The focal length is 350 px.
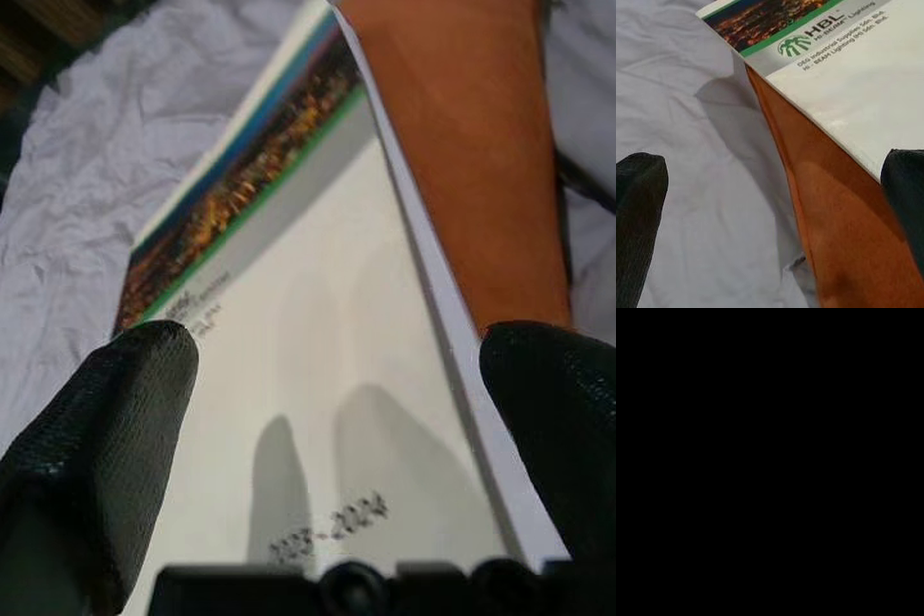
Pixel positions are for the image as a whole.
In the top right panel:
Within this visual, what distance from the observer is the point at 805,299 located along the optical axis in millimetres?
230

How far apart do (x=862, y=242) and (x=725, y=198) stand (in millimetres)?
159

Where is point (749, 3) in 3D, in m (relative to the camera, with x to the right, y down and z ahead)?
(-0.019, -0.141, 0.317)

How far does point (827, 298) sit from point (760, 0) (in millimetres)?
257

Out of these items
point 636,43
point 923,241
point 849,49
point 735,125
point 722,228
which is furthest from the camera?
point 636,43

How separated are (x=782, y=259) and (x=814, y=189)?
9.4cm

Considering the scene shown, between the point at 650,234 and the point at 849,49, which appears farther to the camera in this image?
the point at 849,49

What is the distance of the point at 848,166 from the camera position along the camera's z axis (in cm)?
20.6

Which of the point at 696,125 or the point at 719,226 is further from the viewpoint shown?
the point at 696,125

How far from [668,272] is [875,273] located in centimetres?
17.3

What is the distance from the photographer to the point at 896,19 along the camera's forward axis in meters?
0.26

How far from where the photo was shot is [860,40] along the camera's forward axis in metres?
0.25

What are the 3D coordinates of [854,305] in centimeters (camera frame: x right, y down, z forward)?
(4.3, 7.8, 18.4)

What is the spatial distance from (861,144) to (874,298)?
0.08m

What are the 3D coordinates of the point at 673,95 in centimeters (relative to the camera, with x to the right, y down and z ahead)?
(-11.3, -6.8, 39.7)

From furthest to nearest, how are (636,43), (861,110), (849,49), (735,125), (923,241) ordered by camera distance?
(636,43) → (735,125) → (849,49) → (861,110) → (923,241)

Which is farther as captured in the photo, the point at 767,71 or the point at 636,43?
the point at 636,43

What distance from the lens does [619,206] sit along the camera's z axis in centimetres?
6.7

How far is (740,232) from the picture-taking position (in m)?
0.30

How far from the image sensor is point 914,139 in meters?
0.18

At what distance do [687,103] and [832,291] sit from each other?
10.52 inches

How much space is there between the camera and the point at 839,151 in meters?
0.21

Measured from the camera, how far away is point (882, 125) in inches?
7.73
